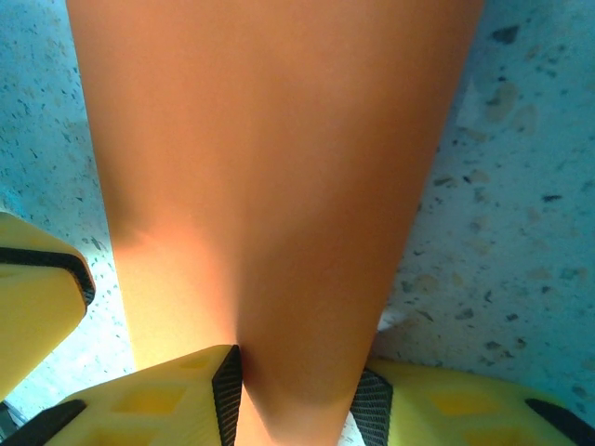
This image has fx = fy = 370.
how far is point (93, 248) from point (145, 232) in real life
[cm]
3.5cm
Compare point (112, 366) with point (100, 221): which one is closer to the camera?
point (100, 221)
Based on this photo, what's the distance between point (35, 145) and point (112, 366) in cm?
10.4cm
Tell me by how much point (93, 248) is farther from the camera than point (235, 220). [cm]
4.2cm
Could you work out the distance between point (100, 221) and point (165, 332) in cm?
4.2cm
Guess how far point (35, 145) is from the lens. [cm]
11.4cm
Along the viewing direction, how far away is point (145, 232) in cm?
10.4cm
